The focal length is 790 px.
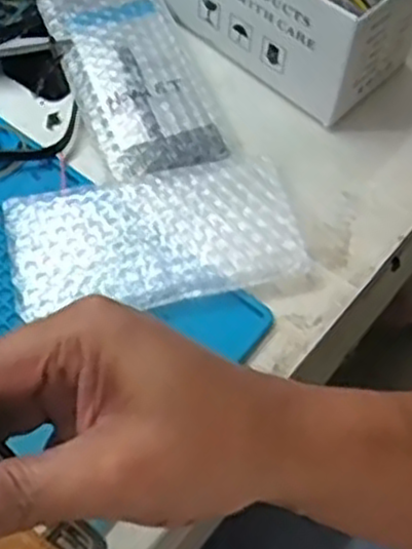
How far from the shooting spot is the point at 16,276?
1.493ft

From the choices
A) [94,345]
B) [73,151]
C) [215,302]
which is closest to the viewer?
[94,345]

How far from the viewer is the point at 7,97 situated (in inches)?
21.20

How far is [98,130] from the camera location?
1.668 ft

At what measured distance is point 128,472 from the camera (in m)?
0.278

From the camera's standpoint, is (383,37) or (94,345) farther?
(383,37)

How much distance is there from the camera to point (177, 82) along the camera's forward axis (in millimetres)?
529

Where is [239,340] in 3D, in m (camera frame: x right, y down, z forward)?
(0.019, 0.036, 0.454)

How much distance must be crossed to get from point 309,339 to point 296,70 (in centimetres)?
18.1

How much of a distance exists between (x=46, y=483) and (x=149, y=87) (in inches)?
12.32

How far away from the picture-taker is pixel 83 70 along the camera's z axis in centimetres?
52.5

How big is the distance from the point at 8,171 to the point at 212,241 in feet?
0.470

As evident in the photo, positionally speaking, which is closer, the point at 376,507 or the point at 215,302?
the point at 376,507

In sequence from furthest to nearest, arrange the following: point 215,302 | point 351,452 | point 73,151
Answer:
point 73,151 → point 215,302 → point 351,452

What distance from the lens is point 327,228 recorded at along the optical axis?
49.2cm

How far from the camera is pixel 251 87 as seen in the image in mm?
549

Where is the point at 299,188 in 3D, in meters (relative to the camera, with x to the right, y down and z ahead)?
(0.060, -0.055, 0.503)

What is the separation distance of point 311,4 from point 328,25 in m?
0.016

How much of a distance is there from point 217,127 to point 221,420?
0.273 m

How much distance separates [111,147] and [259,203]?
103mm

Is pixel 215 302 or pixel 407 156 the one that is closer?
pixel 215 302

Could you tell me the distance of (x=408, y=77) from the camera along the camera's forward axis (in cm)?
56.0

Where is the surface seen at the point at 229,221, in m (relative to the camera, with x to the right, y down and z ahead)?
(0.014, -0.033, 0.478)
